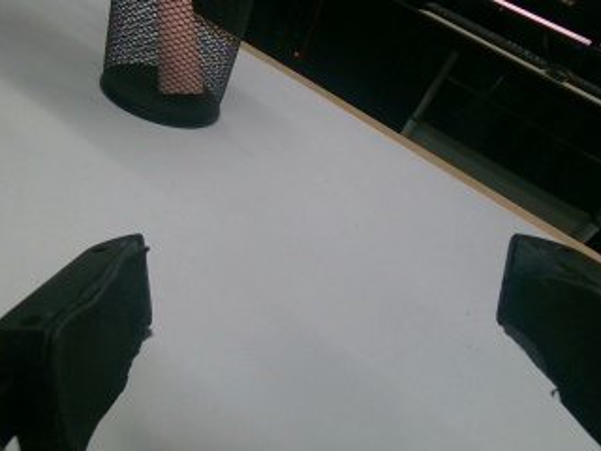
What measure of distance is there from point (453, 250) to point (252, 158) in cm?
15.3

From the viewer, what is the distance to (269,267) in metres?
0.198

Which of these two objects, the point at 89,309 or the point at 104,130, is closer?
the point at 89,309

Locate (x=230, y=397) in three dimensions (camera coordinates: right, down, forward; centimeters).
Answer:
(-2.4, 5.9, 13.9)

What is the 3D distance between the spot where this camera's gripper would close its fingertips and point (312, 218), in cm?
13.5

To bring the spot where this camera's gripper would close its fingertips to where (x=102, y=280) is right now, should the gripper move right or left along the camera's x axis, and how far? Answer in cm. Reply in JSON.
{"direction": "left", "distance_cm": 4.0}

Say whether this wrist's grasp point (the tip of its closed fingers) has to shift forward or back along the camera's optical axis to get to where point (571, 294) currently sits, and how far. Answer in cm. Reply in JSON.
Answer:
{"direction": "back", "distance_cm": 4.0}

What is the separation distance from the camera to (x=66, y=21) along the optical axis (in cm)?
33.0

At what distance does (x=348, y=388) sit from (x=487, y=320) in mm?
116

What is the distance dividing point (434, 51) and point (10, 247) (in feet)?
5.342

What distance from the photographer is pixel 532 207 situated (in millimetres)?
1620

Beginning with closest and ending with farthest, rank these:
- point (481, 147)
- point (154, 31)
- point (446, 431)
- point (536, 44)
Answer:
point (446, 431), point (154, 31), point (536, 44), point (481, 147)

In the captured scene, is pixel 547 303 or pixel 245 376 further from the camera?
pixel 245 376

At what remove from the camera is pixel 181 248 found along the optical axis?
184mm

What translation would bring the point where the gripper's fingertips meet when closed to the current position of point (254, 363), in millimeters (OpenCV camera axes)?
(-23, 46, 41)

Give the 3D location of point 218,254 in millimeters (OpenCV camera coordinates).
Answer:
(-38, 14, 191)

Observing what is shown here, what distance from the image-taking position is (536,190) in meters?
1.591

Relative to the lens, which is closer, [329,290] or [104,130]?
[329,290]

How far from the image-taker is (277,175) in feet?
0.885

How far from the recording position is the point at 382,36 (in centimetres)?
163.6

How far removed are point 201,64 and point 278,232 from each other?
0.117m

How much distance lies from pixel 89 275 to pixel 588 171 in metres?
1.822

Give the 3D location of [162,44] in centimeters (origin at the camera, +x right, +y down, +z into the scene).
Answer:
(-8.0, -10.6, 23.5)

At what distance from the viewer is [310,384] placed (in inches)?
6.15

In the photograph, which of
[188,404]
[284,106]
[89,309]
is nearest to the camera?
[89,309]

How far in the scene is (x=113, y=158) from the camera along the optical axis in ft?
0.706

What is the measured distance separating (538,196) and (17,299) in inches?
70.37
